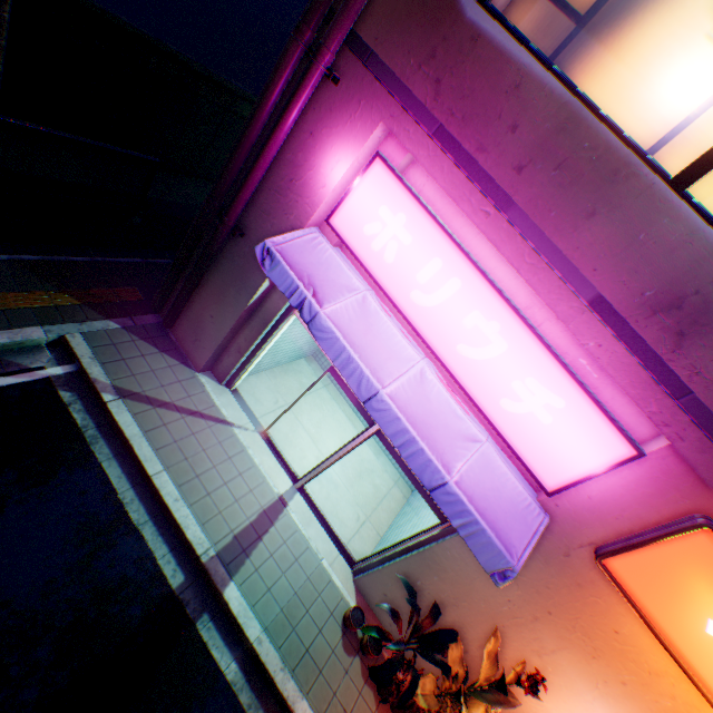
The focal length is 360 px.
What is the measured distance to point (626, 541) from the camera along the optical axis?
4.02 meters

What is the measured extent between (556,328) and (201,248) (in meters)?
5.73

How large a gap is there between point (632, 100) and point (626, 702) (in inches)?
280

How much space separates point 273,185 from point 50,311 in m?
4.25

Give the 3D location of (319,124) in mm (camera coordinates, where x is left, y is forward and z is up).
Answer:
(492, 4703, 3064)

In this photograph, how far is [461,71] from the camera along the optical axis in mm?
3785

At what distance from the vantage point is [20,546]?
419cm

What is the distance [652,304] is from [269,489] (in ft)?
20.1

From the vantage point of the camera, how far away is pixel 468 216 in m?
4.04

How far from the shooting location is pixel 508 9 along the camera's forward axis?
399 centimetres

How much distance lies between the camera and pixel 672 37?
11.2 ft

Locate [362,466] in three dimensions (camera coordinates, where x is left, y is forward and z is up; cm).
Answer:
(-15, 846, -260)

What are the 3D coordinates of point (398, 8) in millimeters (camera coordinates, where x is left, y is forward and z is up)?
(-464, 3961, 3868)

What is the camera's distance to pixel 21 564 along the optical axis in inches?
162

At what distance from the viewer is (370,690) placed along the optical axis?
5.54 meters

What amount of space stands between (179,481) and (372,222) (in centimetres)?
485

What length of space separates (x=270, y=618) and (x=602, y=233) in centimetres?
649

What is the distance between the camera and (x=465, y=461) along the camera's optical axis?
173 inches

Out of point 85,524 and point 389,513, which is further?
point 389,513

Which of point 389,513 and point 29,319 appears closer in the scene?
point 29,319

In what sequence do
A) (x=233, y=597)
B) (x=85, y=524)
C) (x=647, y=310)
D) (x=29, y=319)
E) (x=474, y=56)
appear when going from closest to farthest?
(x=647, y=310)
(x=474, y=56)
(x=85, y=524)
(x=233, y=597)
(x=29, y=319)

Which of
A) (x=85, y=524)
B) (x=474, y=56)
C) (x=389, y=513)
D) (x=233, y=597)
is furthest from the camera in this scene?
(x=389, y=513)
